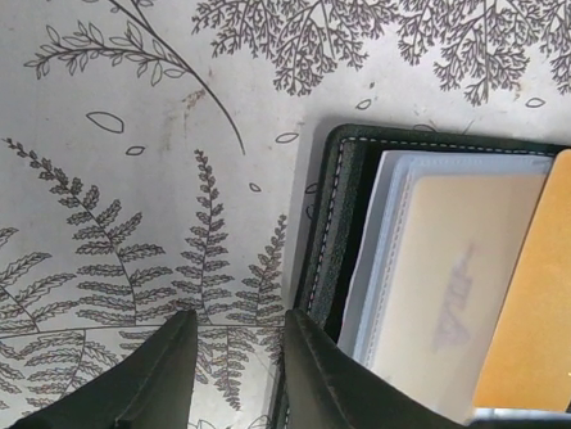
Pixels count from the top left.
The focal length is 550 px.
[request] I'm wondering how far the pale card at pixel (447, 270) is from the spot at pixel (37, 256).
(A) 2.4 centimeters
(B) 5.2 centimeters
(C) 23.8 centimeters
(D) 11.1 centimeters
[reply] (D)
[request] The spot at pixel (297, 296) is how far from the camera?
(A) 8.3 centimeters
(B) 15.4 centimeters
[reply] (B)
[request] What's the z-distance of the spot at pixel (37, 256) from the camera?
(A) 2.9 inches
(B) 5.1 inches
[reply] (B)
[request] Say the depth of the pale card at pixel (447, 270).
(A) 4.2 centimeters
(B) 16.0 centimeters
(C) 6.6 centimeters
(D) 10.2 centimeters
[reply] (B)
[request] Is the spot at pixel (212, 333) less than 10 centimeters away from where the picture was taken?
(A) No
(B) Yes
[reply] (A)
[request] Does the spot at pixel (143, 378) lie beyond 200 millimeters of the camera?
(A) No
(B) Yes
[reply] (A)
